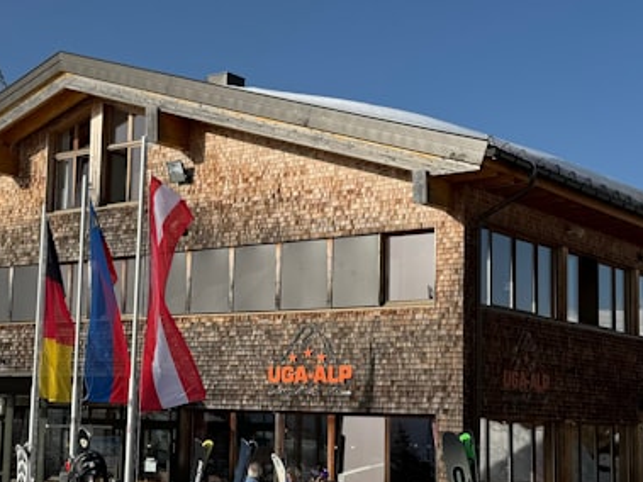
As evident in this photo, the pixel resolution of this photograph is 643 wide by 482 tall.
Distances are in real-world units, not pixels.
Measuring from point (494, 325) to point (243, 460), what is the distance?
923 centimetres

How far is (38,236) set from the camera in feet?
74.9

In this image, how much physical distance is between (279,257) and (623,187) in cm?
1099

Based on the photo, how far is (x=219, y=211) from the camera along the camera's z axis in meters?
20.1

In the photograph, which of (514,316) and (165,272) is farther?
(514,316)

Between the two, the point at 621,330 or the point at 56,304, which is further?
the point at 621,330

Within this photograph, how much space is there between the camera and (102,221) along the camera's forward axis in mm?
21585

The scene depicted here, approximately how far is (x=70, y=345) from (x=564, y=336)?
332 inches

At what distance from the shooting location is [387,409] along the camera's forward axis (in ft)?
57.5

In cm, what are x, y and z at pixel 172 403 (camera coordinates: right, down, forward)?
(-205, 222, 1533)

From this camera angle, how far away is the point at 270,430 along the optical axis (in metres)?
19.1

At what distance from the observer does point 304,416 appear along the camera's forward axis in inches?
739

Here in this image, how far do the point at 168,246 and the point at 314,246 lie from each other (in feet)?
12.7

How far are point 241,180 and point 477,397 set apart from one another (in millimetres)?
5791

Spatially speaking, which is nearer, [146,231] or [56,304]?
[56,304]

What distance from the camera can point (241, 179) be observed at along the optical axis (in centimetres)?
1990

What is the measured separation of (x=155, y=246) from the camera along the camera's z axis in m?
15.5

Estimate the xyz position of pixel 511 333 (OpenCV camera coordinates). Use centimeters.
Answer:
(300, 148, 1821)

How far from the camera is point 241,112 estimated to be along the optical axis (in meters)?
19.4

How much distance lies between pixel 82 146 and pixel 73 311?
3315mm

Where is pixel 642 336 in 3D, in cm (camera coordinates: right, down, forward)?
(607, 184, 2199)
